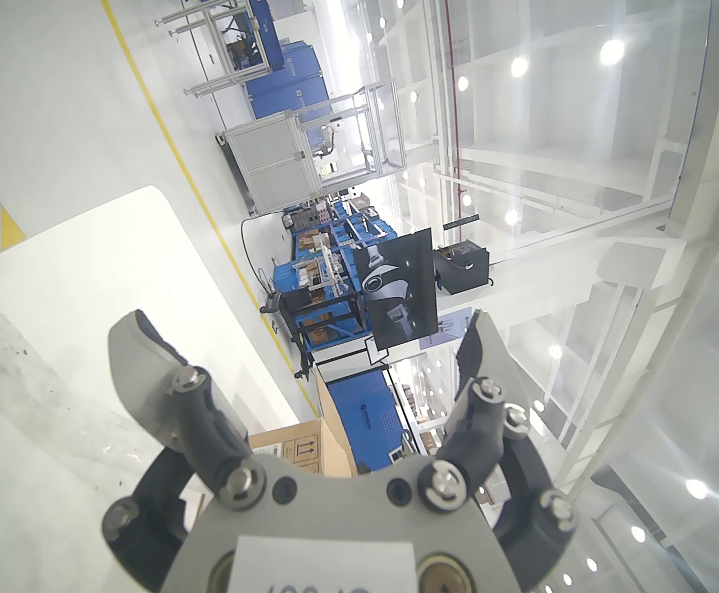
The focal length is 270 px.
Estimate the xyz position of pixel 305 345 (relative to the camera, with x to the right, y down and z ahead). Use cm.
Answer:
(-50.4, 58.7, 357.5)

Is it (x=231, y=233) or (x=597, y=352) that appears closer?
(x=231, y=233)

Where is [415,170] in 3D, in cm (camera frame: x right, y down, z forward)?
(148.5, -268.5, 547.7)

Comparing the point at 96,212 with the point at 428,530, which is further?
the point at 96,212

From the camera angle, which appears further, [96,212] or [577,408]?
[577,408]

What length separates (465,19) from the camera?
12.435 ft

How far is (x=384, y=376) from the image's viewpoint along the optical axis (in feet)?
13.476

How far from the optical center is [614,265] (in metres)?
3.147

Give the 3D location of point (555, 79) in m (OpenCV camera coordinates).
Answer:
(2.625, -2.748, 3.051)

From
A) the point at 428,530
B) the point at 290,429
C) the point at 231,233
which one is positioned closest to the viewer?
the point at 428,530

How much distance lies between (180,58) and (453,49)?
4.196m

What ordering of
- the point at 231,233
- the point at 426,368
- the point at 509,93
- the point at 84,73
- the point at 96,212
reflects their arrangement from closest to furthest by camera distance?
1. the point at 96,212
2. the point at 84,73
3. the point at 231,233
4. the point at 509,93
5. the point at 426,368

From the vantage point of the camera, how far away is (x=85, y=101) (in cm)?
115.2

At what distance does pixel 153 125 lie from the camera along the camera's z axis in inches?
67.99

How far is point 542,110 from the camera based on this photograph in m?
3.324

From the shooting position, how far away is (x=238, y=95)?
4108 mm

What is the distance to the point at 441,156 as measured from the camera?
4.886 meters

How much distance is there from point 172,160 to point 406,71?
4.996 meters

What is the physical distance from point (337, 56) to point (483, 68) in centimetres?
238.8

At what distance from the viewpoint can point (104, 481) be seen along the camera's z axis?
0.214 meters

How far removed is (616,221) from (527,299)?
1.368 m

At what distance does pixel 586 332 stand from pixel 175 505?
206.97 inches

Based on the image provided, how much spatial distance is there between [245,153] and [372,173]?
5.275 feet
